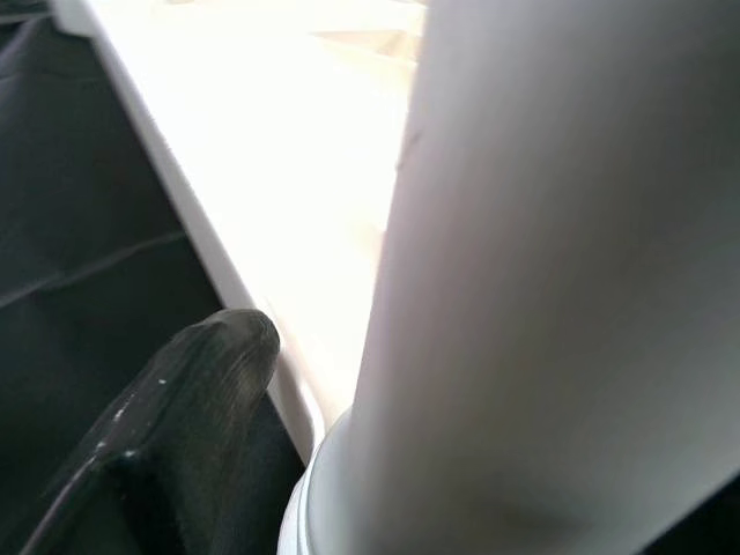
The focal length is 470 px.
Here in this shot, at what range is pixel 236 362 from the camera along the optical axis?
0.252 ft

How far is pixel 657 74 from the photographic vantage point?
7.8 centimetres

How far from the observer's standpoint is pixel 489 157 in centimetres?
9.7

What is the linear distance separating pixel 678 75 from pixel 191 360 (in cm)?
9.0

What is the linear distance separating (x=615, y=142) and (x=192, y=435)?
83 millimetres

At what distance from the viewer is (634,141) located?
81 mm

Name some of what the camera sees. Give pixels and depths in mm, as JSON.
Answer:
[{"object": "leg", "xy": [556, 289], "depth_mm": 86}]

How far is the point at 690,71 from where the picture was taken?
2.99 inches

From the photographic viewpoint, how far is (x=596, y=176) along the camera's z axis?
83mm

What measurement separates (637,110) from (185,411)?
8.7cm

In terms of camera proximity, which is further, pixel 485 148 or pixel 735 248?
pixel 485 148

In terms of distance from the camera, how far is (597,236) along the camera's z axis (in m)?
0.083

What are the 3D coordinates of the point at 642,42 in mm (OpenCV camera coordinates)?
(47, -39, 80)

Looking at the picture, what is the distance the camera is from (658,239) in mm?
81

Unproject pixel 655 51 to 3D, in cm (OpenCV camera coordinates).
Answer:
(4.8, -3.7, 7.8)
